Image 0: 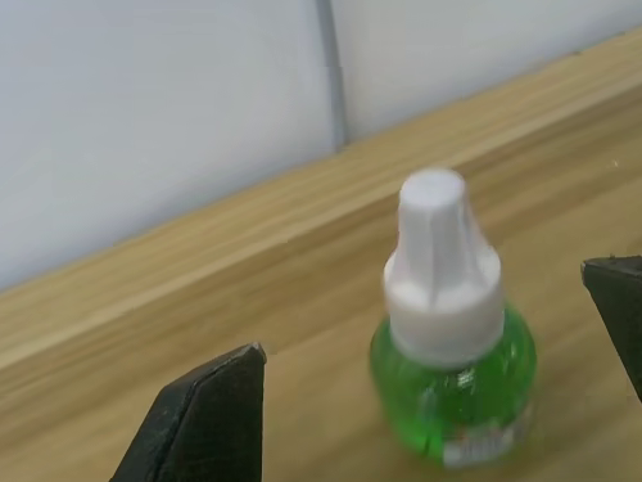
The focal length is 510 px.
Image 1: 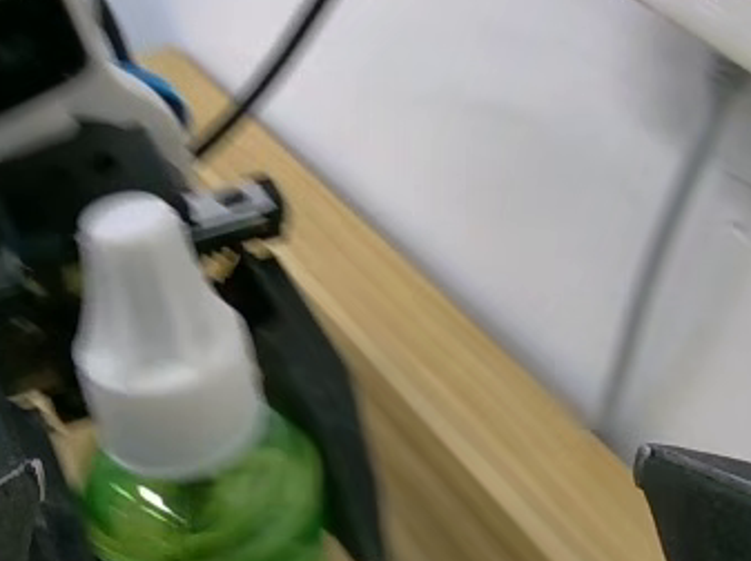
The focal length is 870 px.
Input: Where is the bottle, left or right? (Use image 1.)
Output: left
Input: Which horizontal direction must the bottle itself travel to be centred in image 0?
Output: left
